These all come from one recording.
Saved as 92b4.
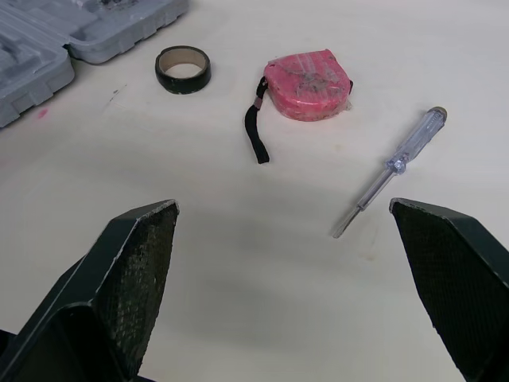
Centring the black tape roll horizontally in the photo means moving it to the right.
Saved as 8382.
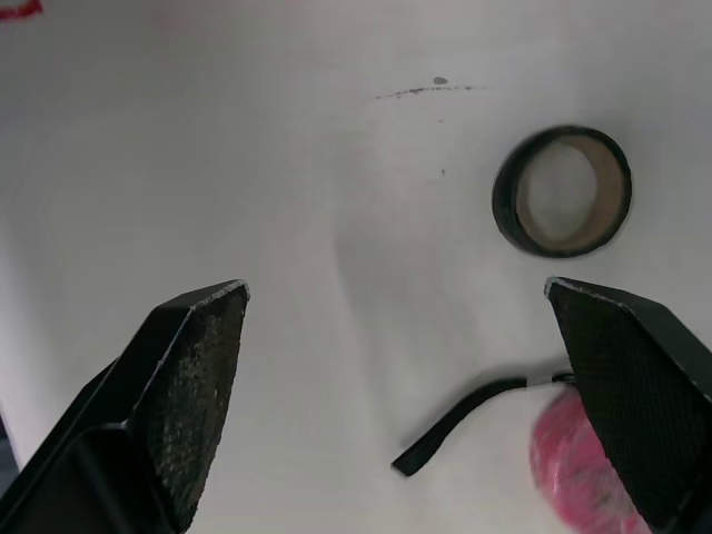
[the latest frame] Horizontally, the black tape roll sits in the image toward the right.
